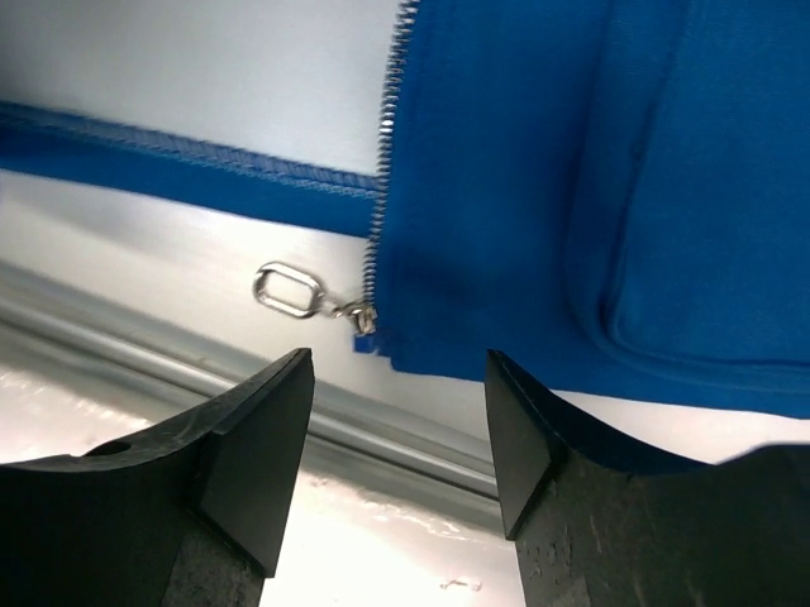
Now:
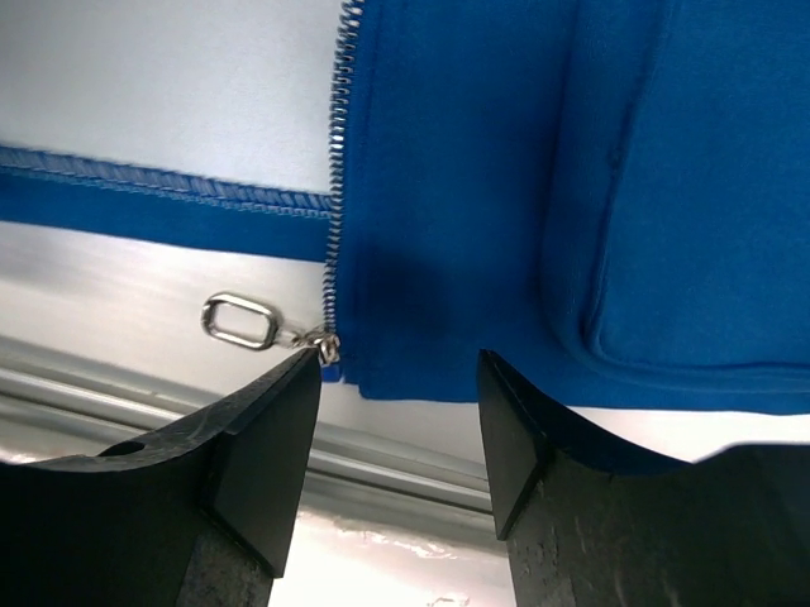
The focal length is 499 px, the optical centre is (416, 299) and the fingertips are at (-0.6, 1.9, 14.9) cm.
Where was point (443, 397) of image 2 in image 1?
[470, 376]
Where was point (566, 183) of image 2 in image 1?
[591, 174]
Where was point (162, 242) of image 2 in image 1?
[226, 211]
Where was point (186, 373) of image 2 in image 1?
[235, 336]
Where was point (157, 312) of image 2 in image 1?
[216, 277]
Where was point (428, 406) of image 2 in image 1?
[455, 383]
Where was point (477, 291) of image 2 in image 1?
[505, 274]
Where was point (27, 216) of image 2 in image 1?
[114, 182]
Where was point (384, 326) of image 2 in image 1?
[418, 302]
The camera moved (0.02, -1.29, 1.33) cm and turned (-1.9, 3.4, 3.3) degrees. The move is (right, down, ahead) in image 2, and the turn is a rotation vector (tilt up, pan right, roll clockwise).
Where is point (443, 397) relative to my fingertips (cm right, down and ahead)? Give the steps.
In image 1: (470, 376)
Lens distortion: small
Corrected for the turn = (470, 376) rotated by (1.9, -3.4, -3.3) degrees = (444, 356)
Shift in y = 356 - 397 = -41 px
Pixels from centre = 356 - 299 = 57 px
Depth = (focal length * move down - pixels from centre * move ahead) / shift = (499 * (-1.29) - 57 * 1.33) / (-41) = (-643.71 - 75.81) / (-41) = -719.52 / (-41) = 17.5 cm
Right of the camera = (x - centre x) * depth / focal length = (443 - 416) * 17.5 / 499 = 0.9 cm
Down from the camera = (y - centre y) * depth / focal length = (397 - 299) * 17.5 / 499 = 3.4 cm
From the fingertips = (right, down, depth) - fingertips = (0.9, 3.4, 17.5) - (-0.6, 1.9, 14.9) = (1.5, 1.5, 2.6) cm
Is that point where the fingertips would close? no
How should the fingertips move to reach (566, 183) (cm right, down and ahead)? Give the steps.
In image 1: (591, 174)
Lens distortion: small
Corrected for the turn = (591, 174) rotated by (1.9, -3.4, -3.3) degrees = (552, 150)
Shift in y = 150 - 183 = -33 px
Pixels from centre = 150 - 299 = -149 px
Depth = (focal length * move down - pixels from centre * move ahead) / shift = (499 * (-1.29) - (-149) * 1.33) / (-33) = (-643.71 - (-198.17)) / (-33) = -445.54 / (-33) = 13.5 cm
Right of the camera = (x - centre x) * depth / focal length = (566 - 416) * 13.5 / 499 = 4.1 cm
Down from the camera = (y - centre y) * depth / focal length = (183 - 299) * 13.5 / 499 = -3.1 cm
From the fingertips = (right, down, depth) - fingertips = (4.1, -3.1, 13.5) - (-0.6, 1.9, 14.9) = (4.7, -5.0, -1.4) cm
Is that point where the fingertips would close? no
